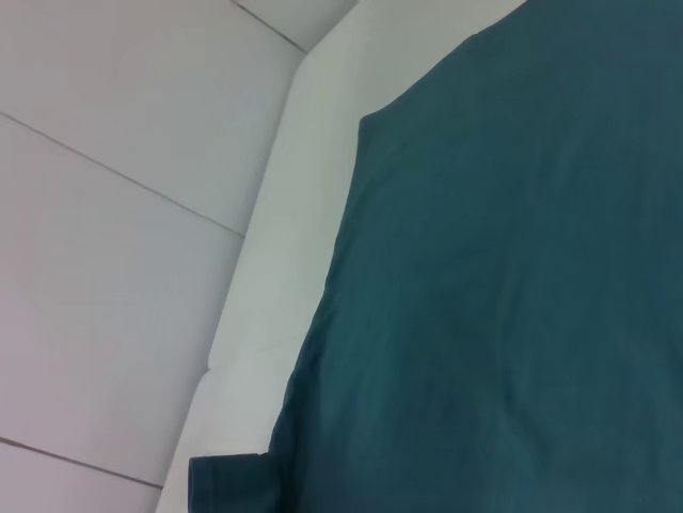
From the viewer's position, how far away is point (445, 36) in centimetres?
71.4

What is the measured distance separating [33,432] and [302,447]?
0.404 meters

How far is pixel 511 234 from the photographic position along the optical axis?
0.475m

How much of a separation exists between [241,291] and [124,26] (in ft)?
1.426

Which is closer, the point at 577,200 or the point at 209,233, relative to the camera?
the point at 577,200

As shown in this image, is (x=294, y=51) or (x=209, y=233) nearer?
(x=209, y=233)

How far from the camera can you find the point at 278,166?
101.0cm

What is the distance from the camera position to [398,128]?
0.706 m

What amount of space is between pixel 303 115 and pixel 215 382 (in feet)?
1.420

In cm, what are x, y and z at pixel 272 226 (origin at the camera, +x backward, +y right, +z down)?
(-90.6, -10.5, -4.6)

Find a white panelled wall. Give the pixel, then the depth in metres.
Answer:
[129, 161], 0.930 metres

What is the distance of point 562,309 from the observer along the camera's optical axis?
40.4 centimetres

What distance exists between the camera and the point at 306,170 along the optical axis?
0.894 meters

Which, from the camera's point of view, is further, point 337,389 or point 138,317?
point 138,317

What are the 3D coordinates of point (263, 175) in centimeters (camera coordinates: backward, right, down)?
(-105.3, -13.8, -13.6)

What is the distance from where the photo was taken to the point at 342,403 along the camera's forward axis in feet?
1.851

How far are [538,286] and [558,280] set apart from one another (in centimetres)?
1.6

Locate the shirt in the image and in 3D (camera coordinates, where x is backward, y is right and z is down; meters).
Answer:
(512, 268), at (-0.458, 0.117, 0.007)

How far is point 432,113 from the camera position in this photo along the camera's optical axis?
658mm
